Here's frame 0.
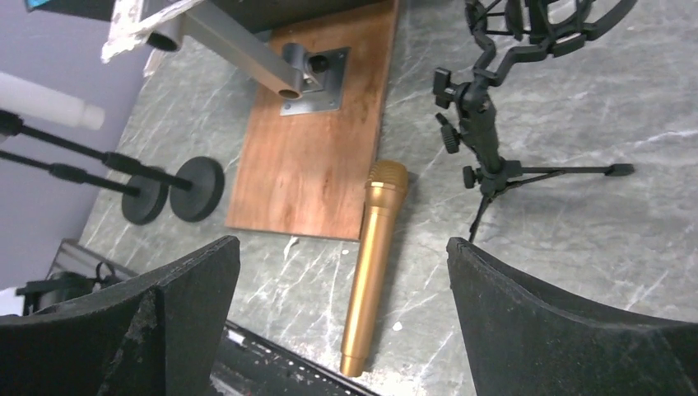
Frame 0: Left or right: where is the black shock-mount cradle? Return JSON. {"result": "right"}
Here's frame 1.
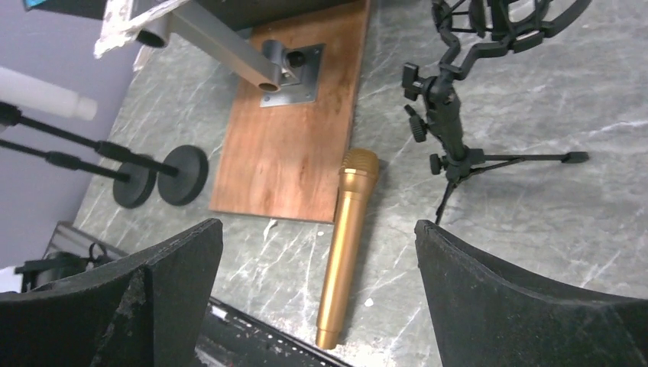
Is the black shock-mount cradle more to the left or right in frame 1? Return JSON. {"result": "right"}
